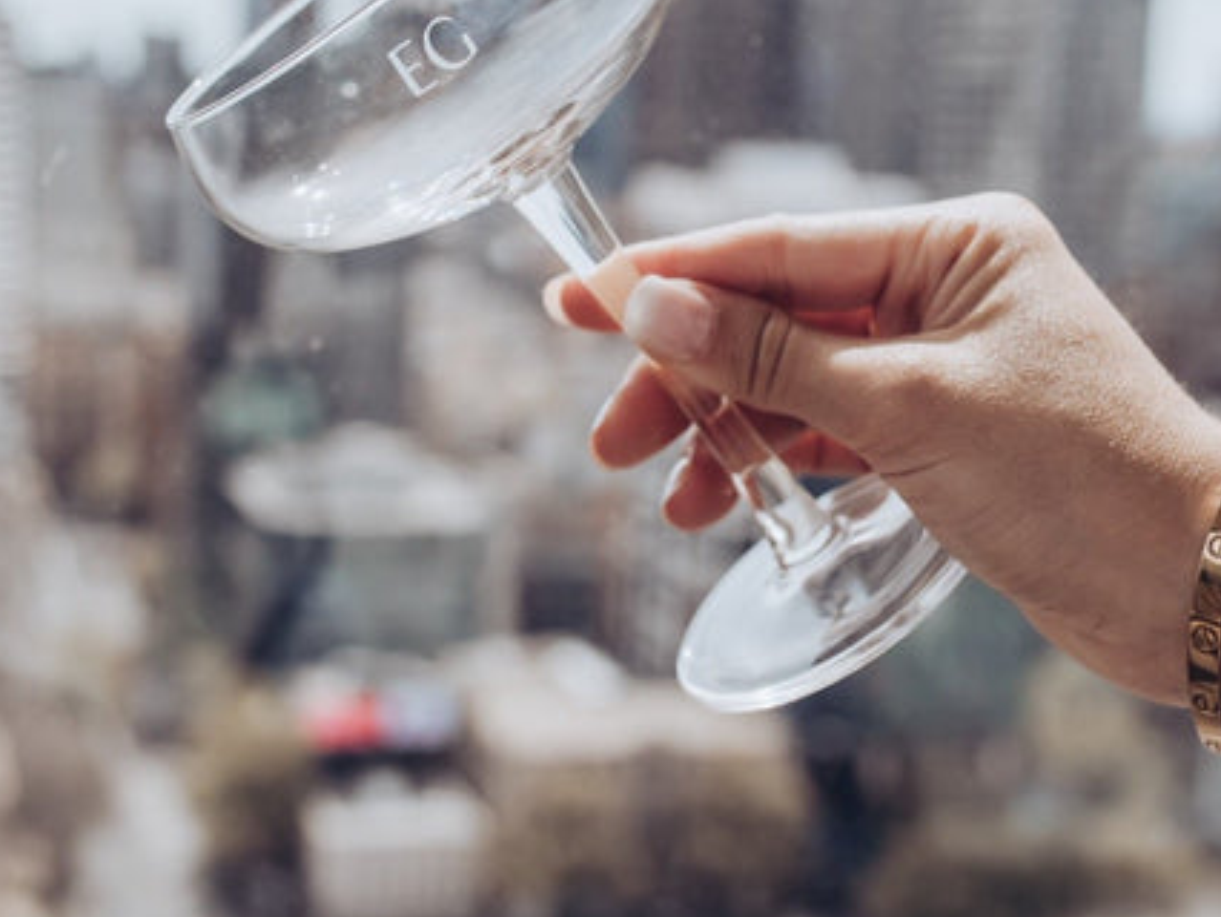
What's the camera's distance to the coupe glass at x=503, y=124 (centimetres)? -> The camera is 41 centimetres from the coupe glass at x=503, y=124.
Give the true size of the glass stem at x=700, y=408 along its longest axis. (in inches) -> Probably 3 inches.
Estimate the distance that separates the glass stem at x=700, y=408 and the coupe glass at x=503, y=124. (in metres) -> ~0.08 metres
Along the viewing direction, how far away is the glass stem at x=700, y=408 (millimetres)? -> Roughly 468 millimetres.
